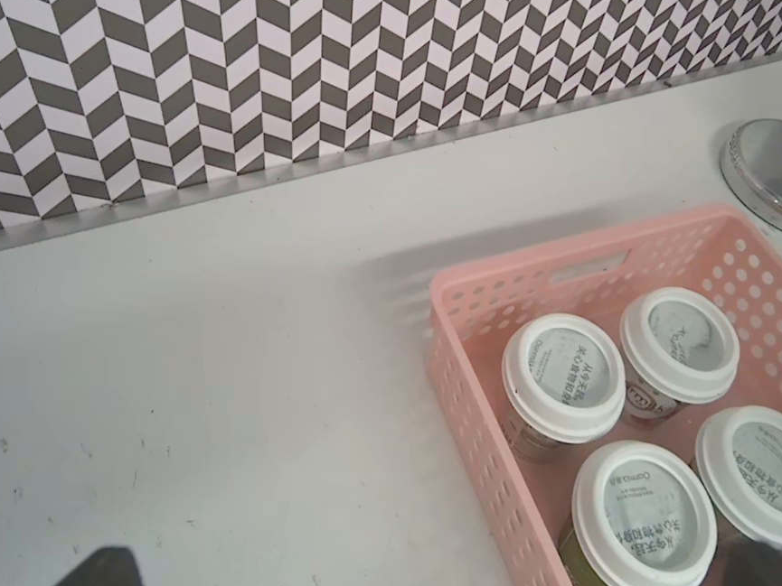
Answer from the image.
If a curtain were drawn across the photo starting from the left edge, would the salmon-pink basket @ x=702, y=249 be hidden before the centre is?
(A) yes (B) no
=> B
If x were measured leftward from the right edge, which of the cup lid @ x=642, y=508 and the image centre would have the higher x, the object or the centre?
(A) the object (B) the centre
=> B
